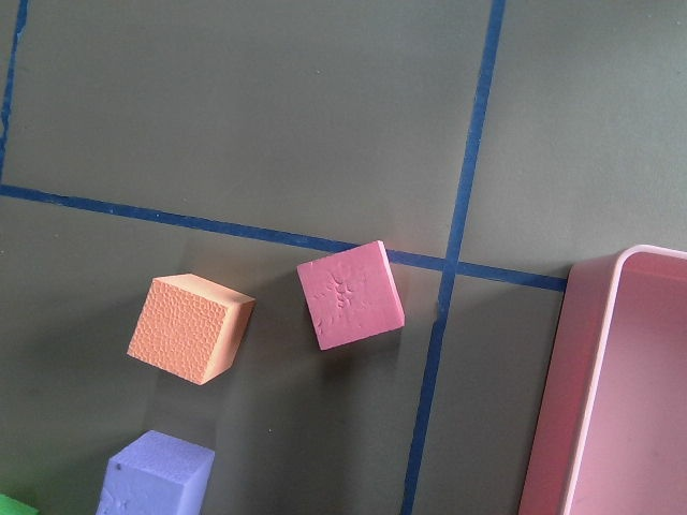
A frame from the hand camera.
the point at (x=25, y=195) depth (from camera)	43 cm.
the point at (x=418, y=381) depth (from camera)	39 cm.
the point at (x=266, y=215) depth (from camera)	41 cm.
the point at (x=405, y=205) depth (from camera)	39 cm.
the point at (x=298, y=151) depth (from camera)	40 cm.
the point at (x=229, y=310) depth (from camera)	35 cm.
